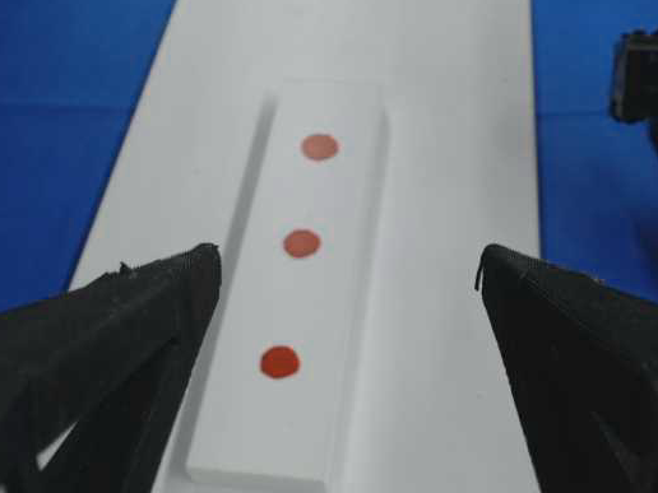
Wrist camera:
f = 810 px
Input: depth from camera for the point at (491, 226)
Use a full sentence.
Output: Relative to the camera, the point at (491, 226) sits at a depth of 393 millimeters.
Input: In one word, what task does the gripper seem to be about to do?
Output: grasping
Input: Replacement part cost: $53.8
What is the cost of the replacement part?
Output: $53.8
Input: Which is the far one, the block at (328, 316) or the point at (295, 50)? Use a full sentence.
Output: Of the two, the block at (328, 316) and the point at (295, 50), the farther is the point at (295, 50).
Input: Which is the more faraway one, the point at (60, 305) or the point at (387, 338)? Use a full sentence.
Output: Of the point at (60, 305) and the point at (387, 338), the one farther from the camera is the point at (387, 338).
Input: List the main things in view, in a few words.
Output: dotted block, flat board, gripper fingers, dark object
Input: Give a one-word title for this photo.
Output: Dots
